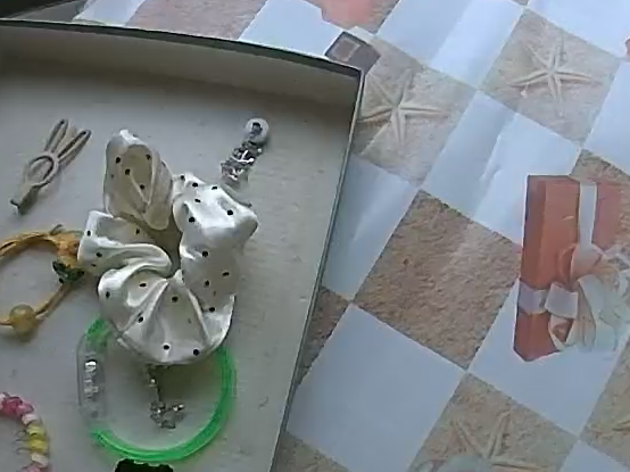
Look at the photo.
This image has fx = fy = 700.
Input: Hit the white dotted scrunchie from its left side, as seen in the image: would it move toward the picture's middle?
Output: yes
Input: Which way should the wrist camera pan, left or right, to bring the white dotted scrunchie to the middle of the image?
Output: left
